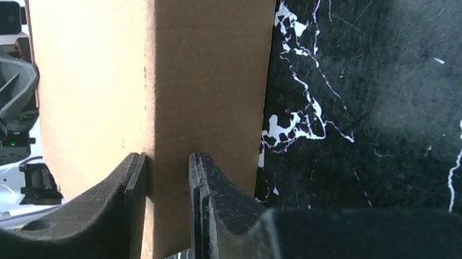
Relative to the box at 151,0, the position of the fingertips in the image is lower.
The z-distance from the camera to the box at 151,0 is 12 cm.
